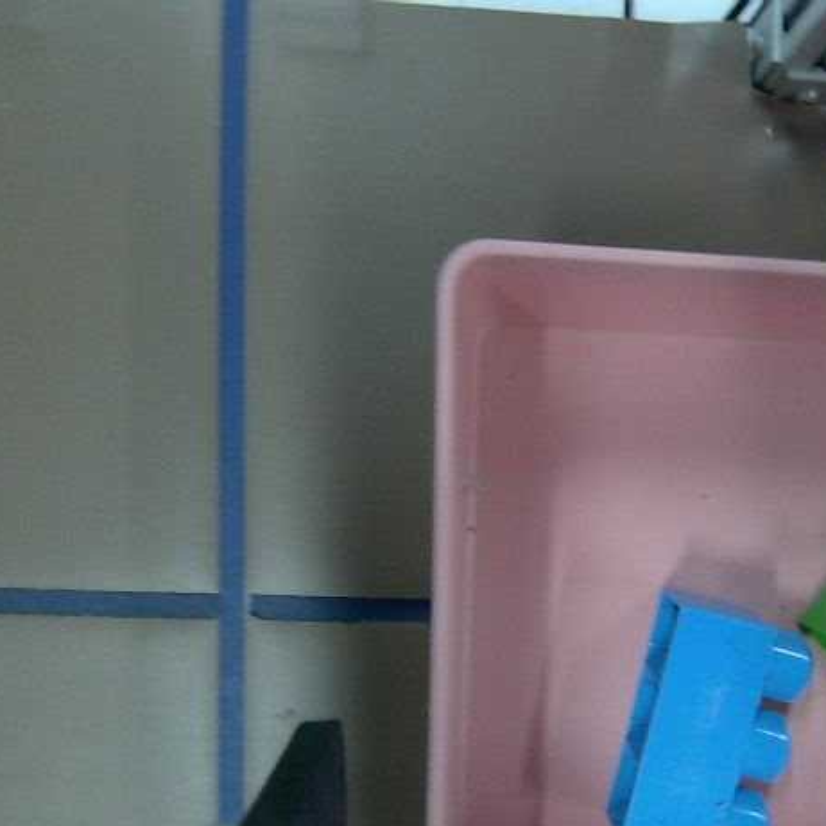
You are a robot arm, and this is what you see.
Using the camera on my hand, how far up or down is the blue block at (703,735) from where I point?
a. 7.1cm down b. 7.1cm up
a
Would the blue block at (703,735) remain out ahead of the end effector after it moves 28cm forward?
a. No b. Yes
a
In which direction and by how much should the end effector translate sideways to align with the blue block at (703,735)?
a. 4.8cm left b. 4.8cm right
b
